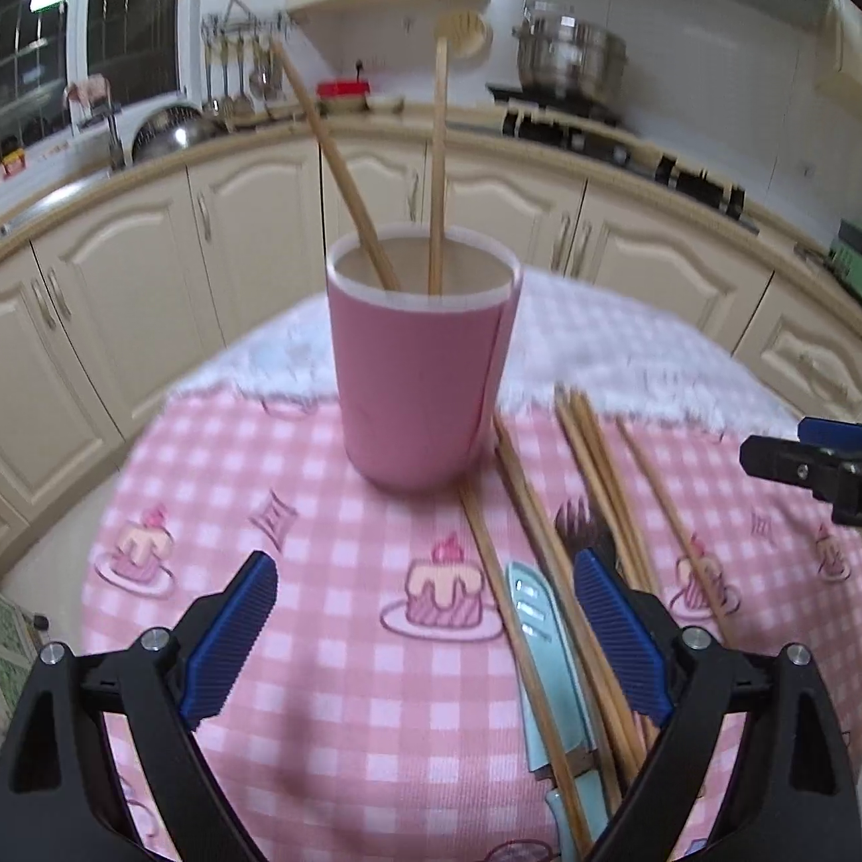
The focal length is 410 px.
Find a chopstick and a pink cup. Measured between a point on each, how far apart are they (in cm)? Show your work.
Chopstick: pixel (367, 231), depth ≈ 16.4 cm
Pink cup: pixel (418, 360), depth ≈ 14.9 cm
Gap across the image ≈ 6.8 cm
Depth gap = 16.4 − 14.9 = 1.5 cm
Distance = √(gap across the image² + depth gap²) = √(6.8² + 1.5²) = 7.0 cm
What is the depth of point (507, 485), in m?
0.22
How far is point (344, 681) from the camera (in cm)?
14.7
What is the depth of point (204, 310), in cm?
100.8
